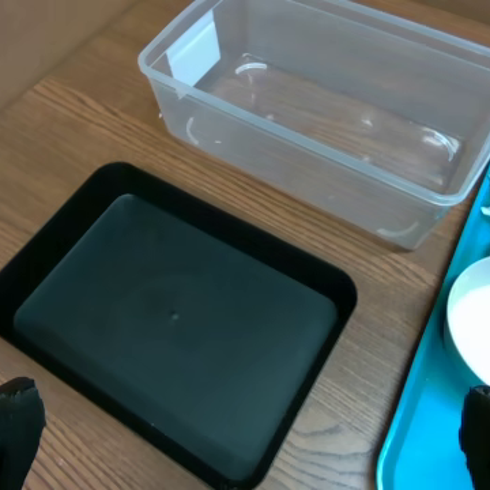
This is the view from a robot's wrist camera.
Operator: left or right for the smooth teal tray at (422,463)
Robot: Should be right.
Operator: Sideways adjustment for the black tray at (180,313) (meters)?
Robot: Probably 0.065 metres to the left.
Operator: would 0.09 metres of forward travel leave the gripper short of the smooth teal tray at (422,463)
Robot: Yes.
Operator: Report the distance the black tray at (180,313) lies ahead of the fingertips along the gripper's heading. In meters, please.
Robot: That'd be 0.253 metres.
